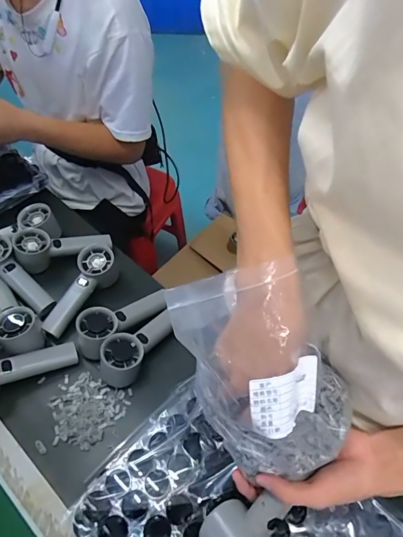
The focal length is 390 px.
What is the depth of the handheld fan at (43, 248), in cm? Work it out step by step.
Edges: (20, 265), (108, 235)
Physical span ≈ 16.0 cm
Apparent span = √((108 - 20)² + (265 - 235)²) = 93 px
Depth = focal length · physical span / apparent span = 390 · 16.0 / 93 = 67.1 cm
